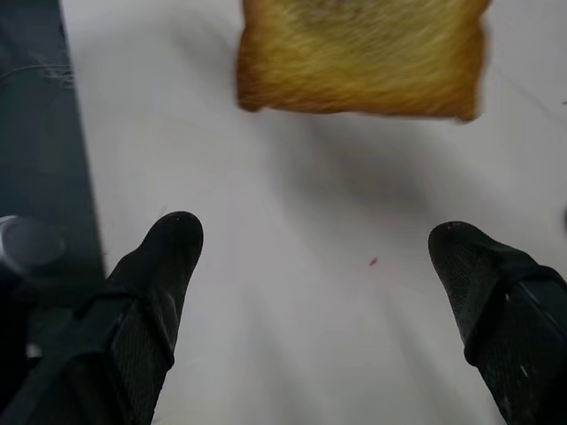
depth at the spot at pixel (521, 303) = 0.064 metres.
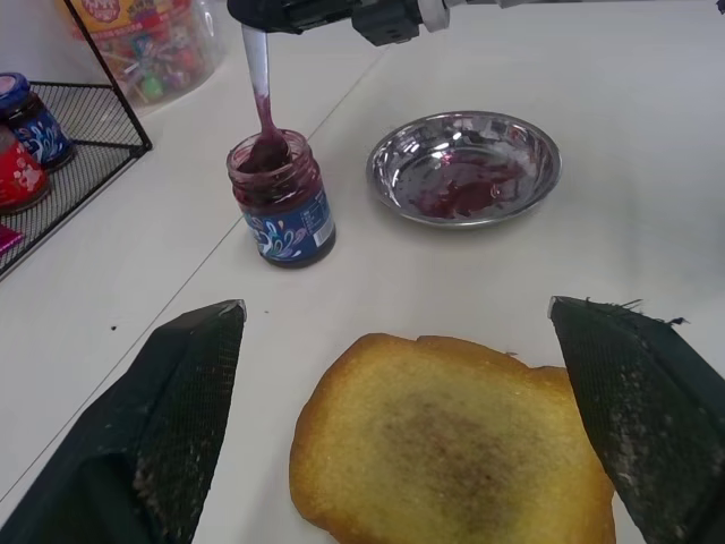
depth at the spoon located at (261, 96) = 0.262 metres.
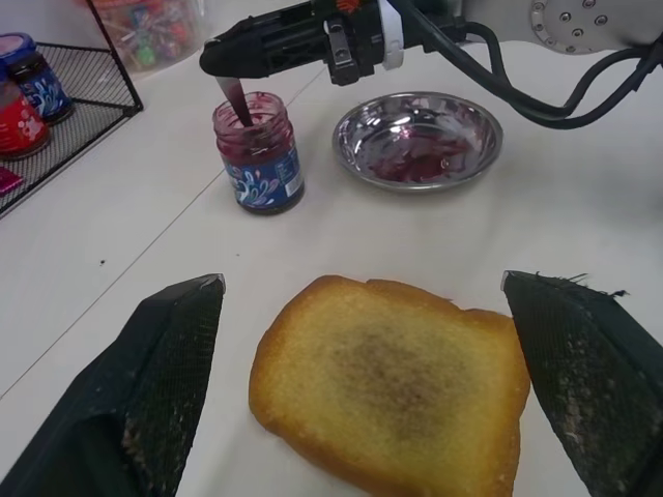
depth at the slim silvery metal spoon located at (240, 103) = 0.277 metres.
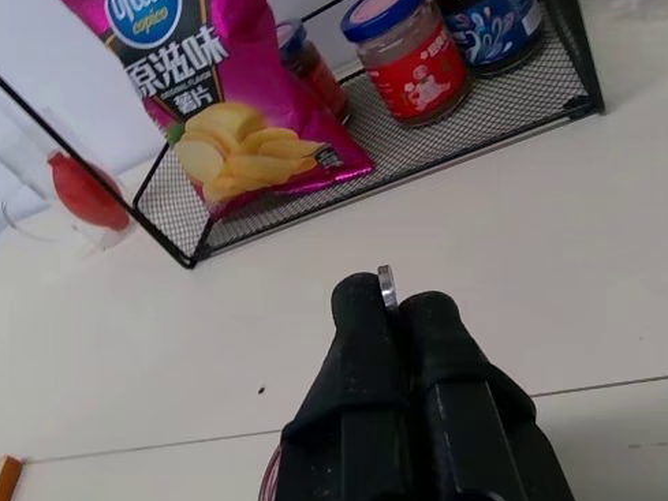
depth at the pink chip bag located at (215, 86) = 0.328 metres.
